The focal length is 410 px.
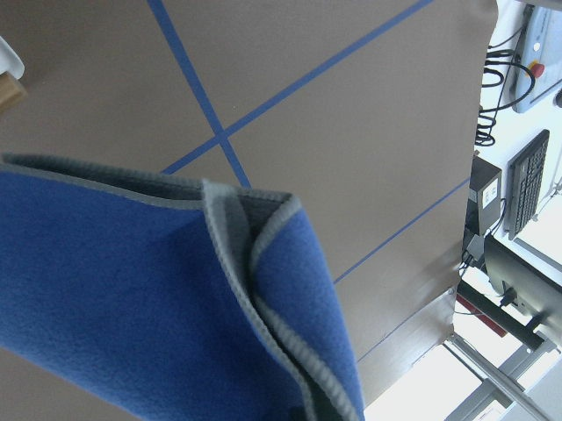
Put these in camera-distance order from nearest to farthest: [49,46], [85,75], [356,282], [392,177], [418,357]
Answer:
[49,46] < [85,75] < [392,177] < [356,282] < [418,357]

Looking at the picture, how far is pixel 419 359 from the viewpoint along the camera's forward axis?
1.344m

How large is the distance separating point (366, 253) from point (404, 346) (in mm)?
582

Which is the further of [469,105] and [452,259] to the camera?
[452,259]

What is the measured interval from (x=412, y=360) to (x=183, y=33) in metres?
1.258

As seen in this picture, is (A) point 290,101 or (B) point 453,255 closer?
(A) point 290,101

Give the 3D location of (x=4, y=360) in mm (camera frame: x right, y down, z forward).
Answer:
(-284, 152, 416)

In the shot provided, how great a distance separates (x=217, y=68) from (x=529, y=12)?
2.228 ft

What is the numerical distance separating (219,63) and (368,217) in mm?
382

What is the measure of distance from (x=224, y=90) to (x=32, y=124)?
0.533ft

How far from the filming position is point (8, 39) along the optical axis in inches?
10.70

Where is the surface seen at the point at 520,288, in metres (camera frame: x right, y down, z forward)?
(0.588, 0.188, 1.003)

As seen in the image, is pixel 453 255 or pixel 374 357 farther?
pixel 374 357

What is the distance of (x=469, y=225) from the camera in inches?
42.82

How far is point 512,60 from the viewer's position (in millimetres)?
794

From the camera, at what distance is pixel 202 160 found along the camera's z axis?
0.416 m

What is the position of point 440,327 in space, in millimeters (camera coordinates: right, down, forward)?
(495, 358, 1273)

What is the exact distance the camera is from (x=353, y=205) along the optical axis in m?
0.616

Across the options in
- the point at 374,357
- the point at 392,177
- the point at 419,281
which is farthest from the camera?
the point at 374,357

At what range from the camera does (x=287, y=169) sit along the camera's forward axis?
494 millimetres

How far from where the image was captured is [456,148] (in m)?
0.694

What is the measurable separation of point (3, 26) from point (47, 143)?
0.289ft

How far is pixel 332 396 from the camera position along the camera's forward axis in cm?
12.4
